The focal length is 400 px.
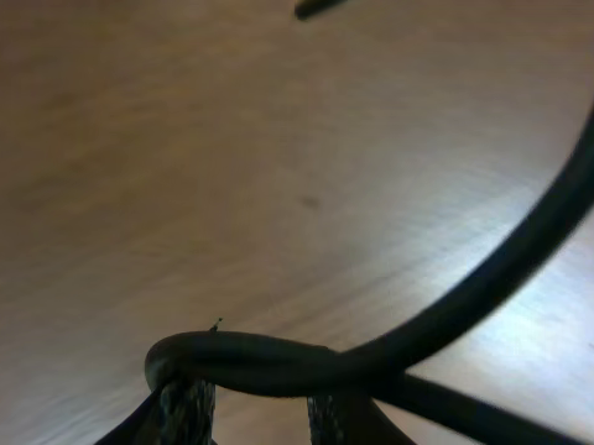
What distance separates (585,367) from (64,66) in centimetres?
38.8

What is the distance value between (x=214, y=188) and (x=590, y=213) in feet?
0.802

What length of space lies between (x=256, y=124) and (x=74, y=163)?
96 mm

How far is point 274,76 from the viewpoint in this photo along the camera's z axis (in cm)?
21.1

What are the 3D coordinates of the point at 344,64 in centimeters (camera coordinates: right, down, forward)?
(2.5, -8.5, 21.8)

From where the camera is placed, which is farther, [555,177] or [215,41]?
[555,177]

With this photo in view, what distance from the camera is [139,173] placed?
0.204m

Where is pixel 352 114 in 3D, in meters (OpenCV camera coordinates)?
(0.030, -0.060, 0.225)

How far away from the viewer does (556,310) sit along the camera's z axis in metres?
0.286

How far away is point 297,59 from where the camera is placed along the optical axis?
21.2 centimetres

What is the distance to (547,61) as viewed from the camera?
24.6 centimetres

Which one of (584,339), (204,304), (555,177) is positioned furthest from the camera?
(584,339)

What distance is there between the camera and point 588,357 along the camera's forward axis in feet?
0.992

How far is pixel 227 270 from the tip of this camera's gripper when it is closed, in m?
0.135

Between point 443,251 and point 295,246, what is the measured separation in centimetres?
9.5

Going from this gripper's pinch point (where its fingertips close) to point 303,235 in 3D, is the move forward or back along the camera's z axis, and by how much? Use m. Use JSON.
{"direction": "forward", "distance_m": 0.137}

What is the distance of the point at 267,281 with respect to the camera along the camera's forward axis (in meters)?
0.233

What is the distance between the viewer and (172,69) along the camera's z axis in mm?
198

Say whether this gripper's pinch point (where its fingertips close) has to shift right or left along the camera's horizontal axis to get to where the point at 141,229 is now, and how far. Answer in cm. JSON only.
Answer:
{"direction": "left", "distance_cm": 7.6}

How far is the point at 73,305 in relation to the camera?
21.0 cm

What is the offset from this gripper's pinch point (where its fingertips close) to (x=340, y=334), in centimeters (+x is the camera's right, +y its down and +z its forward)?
(3.4, 3.5, 15.6)

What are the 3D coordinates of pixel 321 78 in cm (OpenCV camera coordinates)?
(1.2, -7.7, 21.7)

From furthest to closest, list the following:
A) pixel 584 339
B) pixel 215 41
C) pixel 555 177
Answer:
1. pixel 584 339
2. pixel 555 177
3. pixel 215 41

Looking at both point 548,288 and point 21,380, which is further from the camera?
point 548,288

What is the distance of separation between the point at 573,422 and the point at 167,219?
1.086ft

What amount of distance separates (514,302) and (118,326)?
0.251 metres

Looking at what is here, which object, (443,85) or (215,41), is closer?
(215,41)
